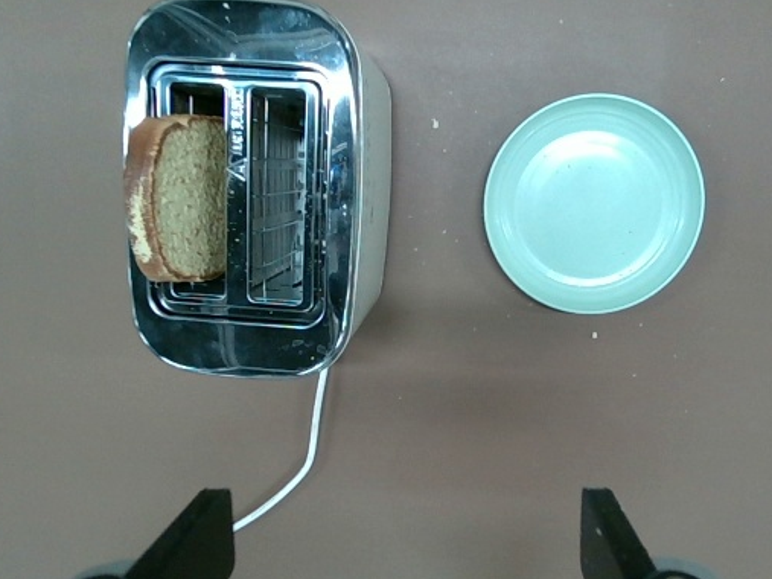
tool-frame up/down offset to the bread slice located at (175, 172): up 0.108 m
Up/down to aim the fingers at the toaster located at (300, 99) (camera frame): up
end effector lateral offset to the mint-green plate located at (596, 191): right 0.148 m
fingertip-to-bread slice located at (175, 172) lateral offset: left 0.152 m
L/R offset from the fingertips to the toaster located at (300, 99): left 0.083 m
Vertical direction from the tool axis to the mint-green plate located at (596, 191) in wrist view: up
forward reach from the gripper tips to the bread slice located at (175, 172): 0.197 m
